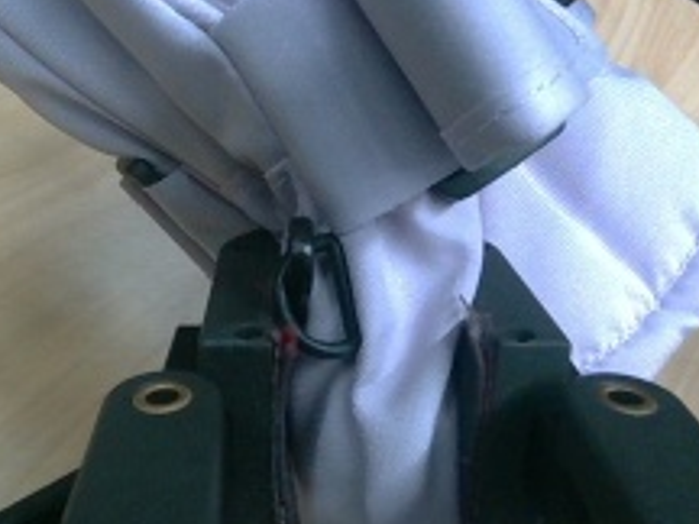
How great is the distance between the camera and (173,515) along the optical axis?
0.056m

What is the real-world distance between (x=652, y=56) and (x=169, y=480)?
1.342ft

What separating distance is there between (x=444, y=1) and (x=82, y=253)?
19.5cm

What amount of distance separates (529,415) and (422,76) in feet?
0.131

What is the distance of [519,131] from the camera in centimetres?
7.7

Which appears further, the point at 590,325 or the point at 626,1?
the point at 626,1

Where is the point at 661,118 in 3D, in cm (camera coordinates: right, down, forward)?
(5.6, -2.6, 13.1)

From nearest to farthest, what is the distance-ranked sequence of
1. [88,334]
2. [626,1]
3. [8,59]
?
1. [8,59]
2. [88,334]
3. [626,1]

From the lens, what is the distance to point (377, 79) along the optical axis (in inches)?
3.30

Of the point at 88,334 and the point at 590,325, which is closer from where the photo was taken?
the point at 590,325

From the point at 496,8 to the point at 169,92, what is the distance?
4.7cm

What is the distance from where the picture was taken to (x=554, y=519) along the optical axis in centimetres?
7.8

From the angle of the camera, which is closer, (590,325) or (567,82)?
(567,82)

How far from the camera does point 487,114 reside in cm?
7.6

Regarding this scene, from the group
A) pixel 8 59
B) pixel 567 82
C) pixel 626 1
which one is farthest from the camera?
pixel 626 1

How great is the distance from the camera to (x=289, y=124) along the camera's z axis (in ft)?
0.281

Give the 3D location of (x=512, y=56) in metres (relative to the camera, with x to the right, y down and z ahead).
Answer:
(0.017, -0.021, 0.075)

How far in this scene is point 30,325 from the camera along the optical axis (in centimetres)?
21.9

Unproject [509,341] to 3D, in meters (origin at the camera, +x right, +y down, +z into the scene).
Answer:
(0.017, 0.009, 0.079)

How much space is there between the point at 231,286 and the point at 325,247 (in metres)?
0.013

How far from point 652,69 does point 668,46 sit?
28mm

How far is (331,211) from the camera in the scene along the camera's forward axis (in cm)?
8.6

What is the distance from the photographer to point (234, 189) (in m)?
0.103
